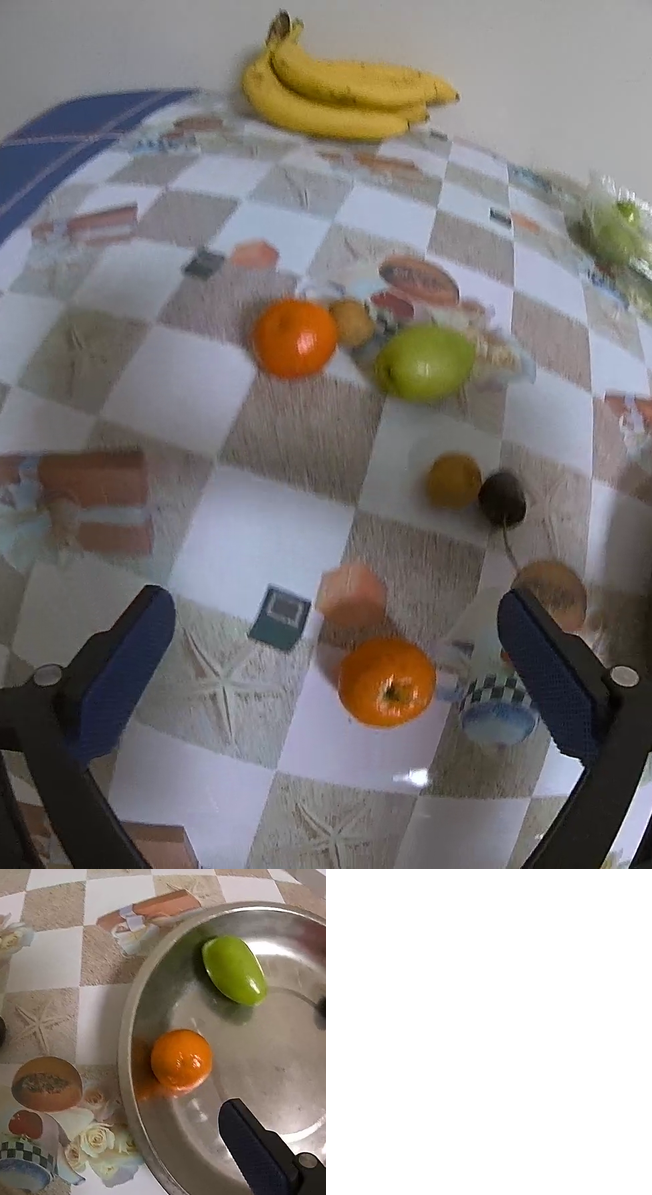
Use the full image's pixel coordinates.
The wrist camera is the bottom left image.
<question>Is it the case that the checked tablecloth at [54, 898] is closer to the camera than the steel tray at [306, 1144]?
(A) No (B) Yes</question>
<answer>(A)</answer>
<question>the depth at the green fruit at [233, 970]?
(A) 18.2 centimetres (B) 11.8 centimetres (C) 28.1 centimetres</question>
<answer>(A)</answer>
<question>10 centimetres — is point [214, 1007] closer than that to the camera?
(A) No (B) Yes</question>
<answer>(A)</answer>
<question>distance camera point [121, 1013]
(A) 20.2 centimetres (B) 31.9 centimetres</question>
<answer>(A)</answer>
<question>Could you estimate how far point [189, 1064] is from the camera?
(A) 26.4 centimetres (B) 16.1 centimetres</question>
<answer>(B)</answer>
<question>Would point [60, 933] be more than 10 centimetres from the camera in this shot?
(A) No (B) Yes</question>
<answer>(B)</answer>
